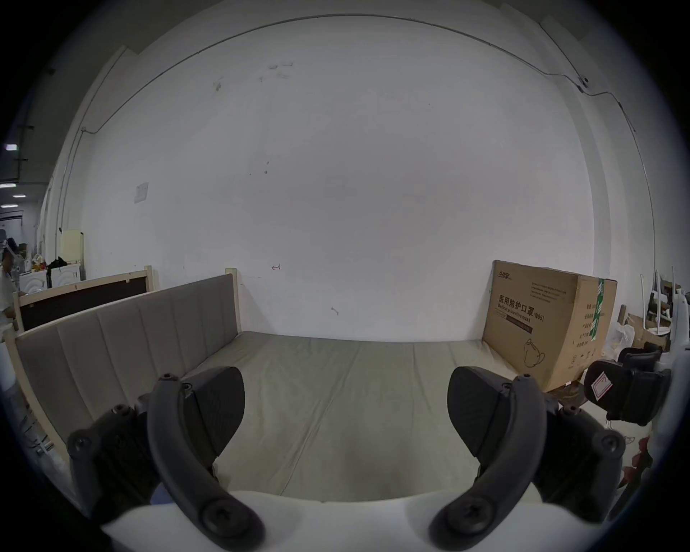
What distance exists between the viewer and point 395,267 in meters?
1.041

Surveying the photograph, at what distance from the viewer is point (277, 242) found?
1057 mm

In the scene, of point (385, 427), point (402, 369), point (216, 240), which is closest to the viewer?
point (385, 427)

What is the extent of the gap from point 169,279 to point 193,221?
0.479 meters

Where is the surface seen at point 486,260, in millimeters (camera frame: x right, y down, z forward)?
(816, -97, 1003)

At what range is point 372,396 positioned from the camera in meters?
0.632

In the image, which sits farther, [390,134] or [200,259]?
[200,259]

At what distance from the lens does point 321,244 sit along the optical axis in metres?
1.047

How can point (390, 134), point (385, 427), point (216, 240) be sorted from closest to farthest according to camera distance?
1. point (385, 427)
2. point (390, 134)
3. point (216, 240)

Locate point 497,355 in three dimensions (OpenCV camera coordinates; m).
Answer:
(0.814, 0.417, 0.839)

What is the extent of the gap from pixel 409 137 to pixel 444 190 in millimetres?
357

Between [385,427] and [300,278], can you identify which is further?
[300,278]

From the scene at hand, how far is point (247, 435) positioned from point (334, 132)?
4.498ft

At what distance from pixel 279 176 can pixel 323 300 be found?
0.734 metres

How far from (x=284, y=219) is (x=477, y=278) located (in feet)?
3.717

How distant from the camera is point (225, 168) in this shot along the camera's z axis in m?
0.998

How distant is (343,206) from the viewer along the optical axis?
1.013m

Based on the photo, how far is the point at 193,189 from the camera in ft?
3.342

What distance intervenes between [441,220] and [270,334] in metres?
1.157

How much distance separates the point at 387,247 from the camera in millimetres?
1030

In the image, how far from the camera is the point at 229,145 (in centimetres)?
97.3

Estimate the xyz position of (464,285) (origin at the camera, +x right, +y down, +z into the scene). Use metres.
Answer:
(0.673, 0.050, 1.031)

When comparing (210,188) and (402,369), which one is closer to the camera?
(402,369)
